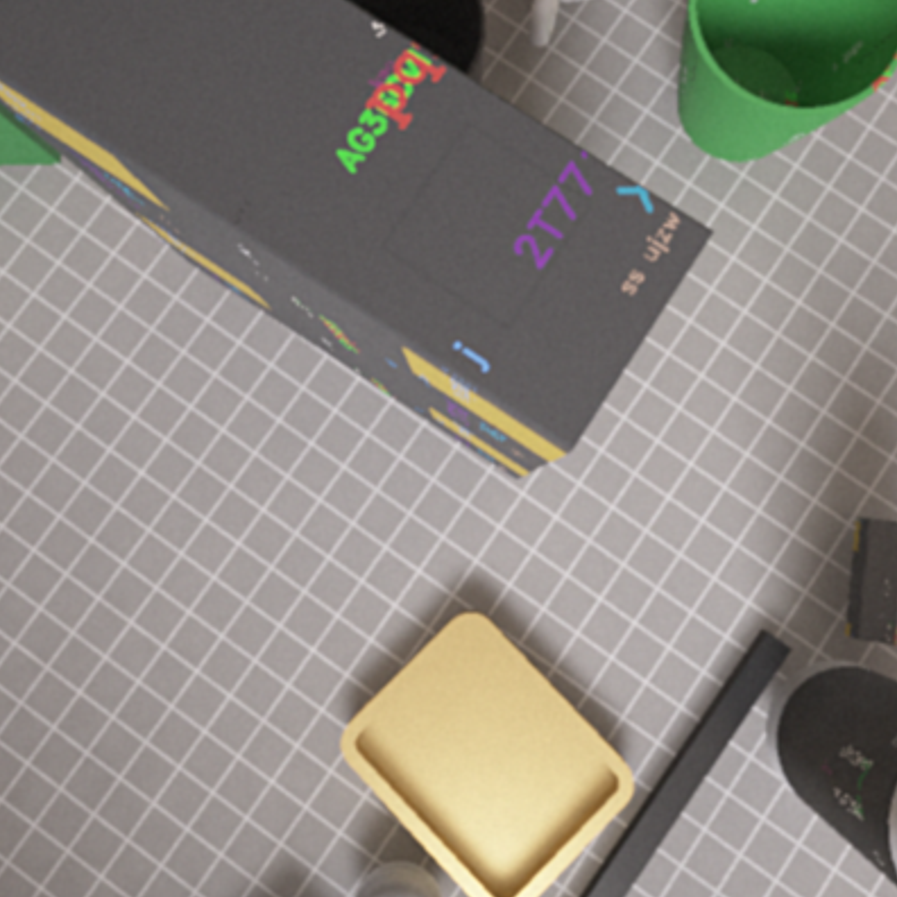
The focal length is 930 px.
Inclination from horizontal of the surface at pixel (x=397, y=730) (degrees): 0
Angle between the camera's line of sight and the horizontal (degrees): 86
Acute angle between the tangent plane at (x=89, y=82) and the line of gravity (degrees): 90
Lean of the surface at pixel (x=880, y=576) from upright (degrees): 90
